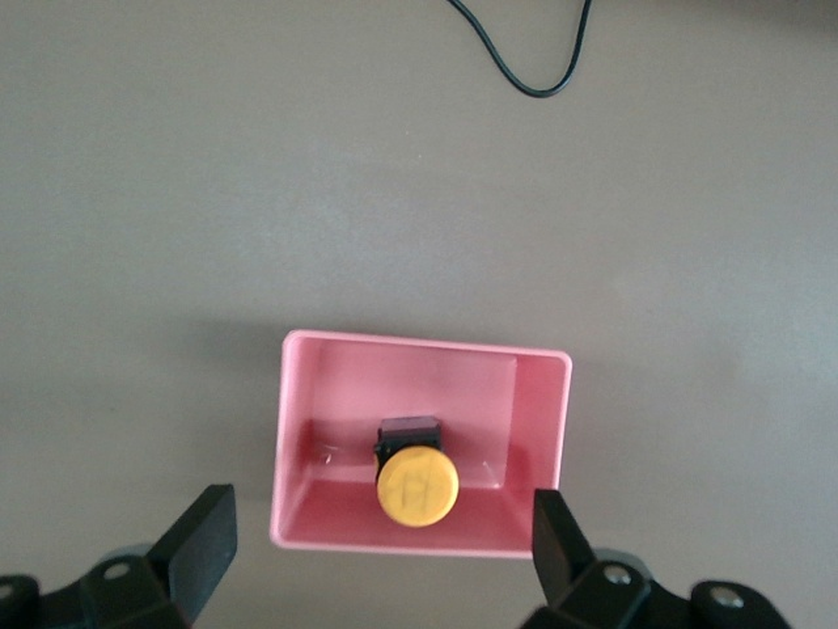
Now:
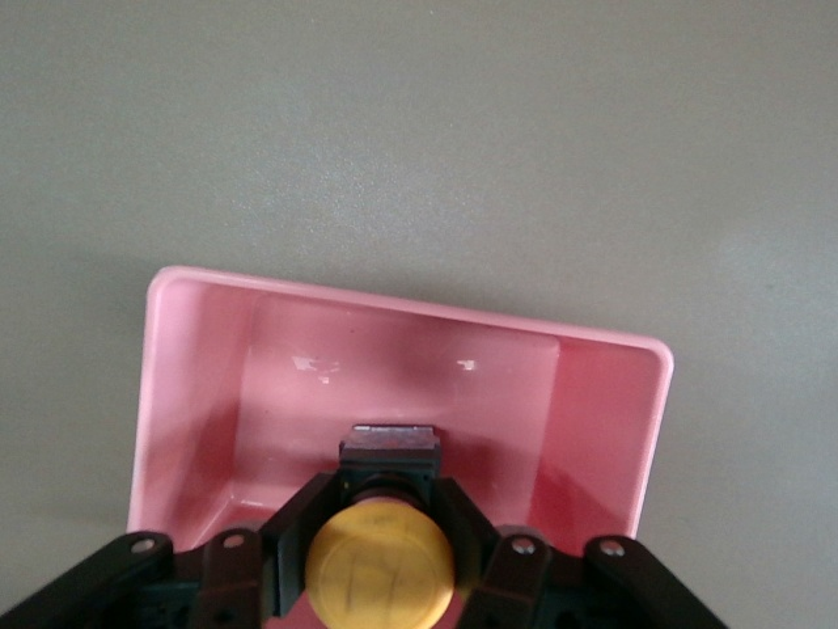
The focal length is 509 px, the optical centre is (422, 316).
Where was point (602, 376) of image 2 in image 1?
[540, 377]
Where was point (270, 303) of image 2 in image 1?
[328, 345]
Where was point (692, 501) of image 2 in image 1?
[613, 457]
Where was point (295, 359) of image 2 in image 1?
[346, 381]
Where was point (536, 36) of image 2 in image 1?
[486, 165]
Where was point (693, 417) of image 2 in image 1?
[608, 400]
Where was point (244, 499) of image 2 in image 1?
[319, 475]
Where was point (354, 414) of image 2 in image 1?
[384, 415]
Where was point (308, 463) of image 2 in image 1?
[358, 448]
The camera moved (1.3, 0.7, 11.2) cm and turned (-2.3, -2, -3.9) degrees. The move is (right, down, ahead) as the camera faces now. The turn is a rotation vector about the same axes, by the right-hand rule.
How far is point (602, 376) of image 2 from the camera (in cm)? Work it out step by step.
Same point in image 1: (540, 377)
Lens distortion: small
With the camera's turn undone = (540, 377) rotated by (2.3, 2, 3.9) degrees = (555, 365)
Shift in x = 555 - 602 = -47 px
Pixels from centre = 555 - 422 = 133 px
Depth = (focal length · move right - pixels from centre · move ahead) / shift = (509 · 1.3 - 133 · 11.2) / (-47) = (661.7 - 1489.6) / (-47) = -827.9 / (-47) = 17.6 cm
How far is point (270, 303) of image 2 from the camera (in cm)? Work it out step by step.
Same point in image 1: (328, 345)
Lens distortion: small
With the camera's turn undone = (328, 345) rotated by (2.3, 2, 3.9) degrees = (345, 319)
Shift in x = 345 - 270 = 75 px
Pixels from centre = 345 - 422 = -77 px
Depth = (focal length · move right - pixels from centre · move ahead) / shift = (509 · 1.3 - (-77) · 11.2) / 75 = (661.7 - (-862.4)) / 75 = 1524.1 / 75 = 20.3 cm
